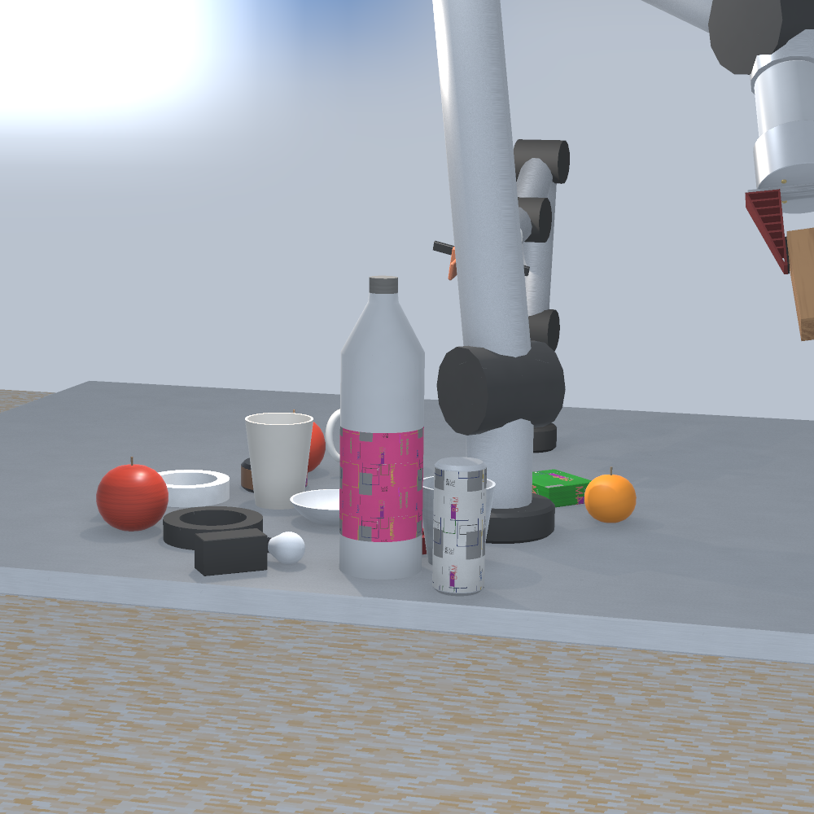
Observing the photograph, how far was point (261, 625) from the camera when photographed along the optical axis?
397.5 centimetres

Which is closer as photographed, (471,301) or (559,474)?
(471,301)

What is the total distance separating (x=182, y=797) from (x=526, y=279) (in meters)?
1.148

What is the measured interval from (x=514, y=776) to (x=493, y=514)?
50.08 inches

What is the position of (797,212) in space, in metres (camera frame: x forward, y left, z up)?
(1.655, -0.371, 0.185)

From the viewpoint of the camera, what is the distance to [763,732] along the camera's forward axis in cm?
334.2

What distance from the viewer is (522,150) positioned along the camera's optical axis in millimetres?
2446

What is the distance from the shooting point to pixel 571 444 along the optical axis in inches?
99.96

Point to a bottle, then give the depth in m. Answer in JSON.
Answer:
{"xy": [382, 440], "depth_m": 1.787}

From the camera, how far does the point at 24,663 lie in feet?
12.108

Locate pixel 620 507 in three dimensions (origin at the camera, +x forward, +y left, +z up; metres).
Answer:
(2.041, -0.251, -0.118)

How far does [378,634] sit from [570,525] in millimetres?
1919

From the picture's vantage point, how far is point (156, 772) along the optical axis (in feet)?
10.171

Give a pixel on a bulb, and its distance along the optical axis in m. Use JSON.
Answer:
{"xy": [286, 548], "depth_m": 1.847}

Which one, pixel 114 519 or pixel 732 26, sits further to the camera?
pixel 114 519

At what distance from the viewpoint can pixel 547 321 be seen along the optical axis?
2445mm

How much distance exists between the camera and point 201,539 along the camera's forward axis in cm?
181.5

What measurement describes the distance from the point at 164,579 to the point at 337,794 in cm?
131.7

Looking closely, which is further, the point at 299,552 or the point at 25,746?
the point at 25,746
